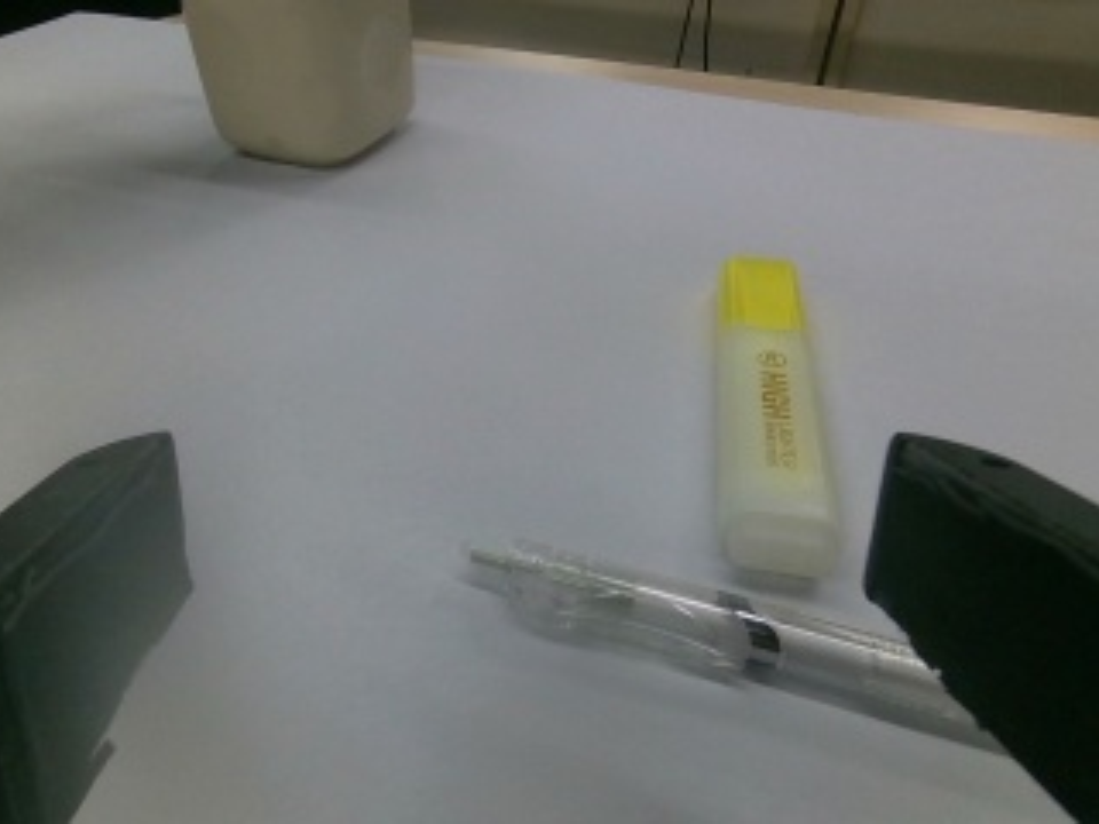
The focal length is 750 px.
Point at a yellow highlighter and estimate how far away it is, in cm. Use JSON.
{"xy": [774, 413], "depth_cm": 17.9}
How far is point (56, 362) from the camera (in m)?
0.237
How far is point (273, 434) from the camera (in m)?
0.206
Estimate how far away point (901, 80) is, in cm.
127.8
